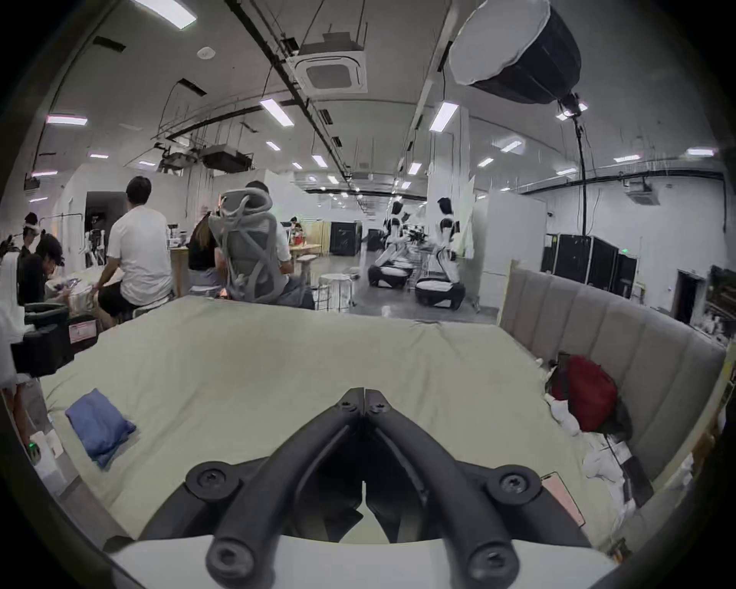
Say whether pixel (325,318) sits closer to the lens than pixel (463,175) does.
yes
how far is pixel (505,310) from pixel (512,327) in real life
approx. 0.4 ft
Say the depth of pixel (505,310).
approx. 3.4 ft
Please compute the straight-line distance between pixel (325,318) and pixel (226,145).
approx. 21.6 ft
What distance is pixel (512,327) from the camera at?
approx. 3.1 ft
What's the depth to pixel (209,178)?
approx. 17.9 ft
